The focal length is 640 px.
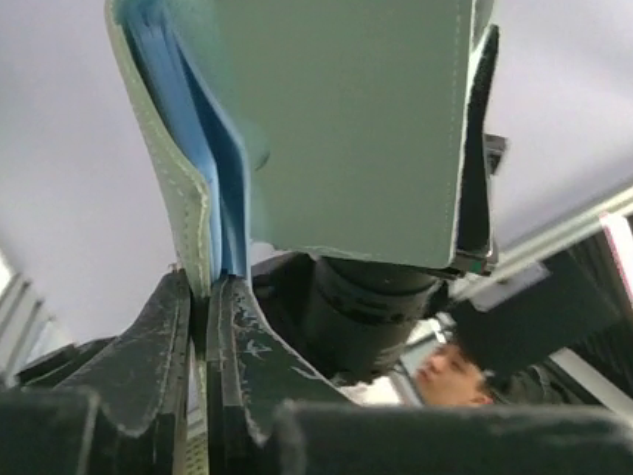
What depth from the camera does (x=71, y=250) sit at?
78.4cm

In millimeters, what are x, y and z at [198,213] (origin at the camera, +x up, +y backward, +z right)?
(5, -124, -24)

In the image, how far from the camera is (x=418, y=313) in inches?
12.35

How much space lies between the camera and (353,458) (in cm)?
3.2

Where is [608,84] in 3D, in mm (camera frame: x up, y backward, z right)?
(195, -862, 364)

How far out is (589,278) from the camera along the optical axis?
1.01 metres

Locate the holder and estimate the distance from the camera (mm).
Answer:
[337, 115], 169 mm

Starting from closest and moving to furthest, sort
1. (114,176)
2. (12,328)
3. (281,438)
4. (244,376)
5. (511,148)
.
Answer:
(281,438)
(244,376)
(12,328)
(114,176)
(511,148)

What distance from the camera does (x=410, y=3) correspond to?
0.496ft

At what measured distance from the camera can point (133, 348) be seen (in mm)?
92

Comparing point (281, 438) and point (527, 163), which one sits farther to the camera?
point (527, 163)

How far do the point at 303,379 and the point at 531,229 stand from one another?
872 mm

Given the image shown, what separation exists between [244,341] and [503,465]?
69 millimetres

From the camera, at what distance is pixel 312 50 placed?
158 mm

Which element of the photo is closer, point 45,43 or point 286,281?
point 286,281

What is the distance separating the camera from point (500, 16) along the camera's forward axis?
801 mm

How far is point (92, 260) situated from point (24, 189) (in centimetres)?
12.6

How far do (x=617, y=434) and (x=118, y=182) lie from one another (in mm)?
786
